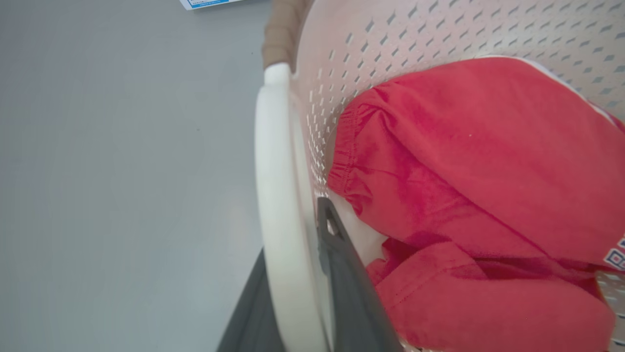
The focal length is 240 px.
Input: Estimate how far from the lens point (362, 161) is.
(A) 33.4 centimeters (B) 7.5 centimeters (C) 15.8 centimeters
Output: C
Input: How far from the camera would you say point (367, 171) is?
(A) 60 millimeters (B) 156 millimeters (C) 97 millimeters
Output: B
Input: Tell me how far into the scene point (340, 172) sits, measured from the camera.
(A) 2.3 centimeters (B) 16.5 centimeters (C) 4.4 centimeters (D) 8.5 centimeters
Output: B
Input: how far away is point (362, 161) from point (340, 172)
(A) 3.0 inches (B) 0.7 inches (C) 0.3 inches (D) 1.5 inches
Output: B
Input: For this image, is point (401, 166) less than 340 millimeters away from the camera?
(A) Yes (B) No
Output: A
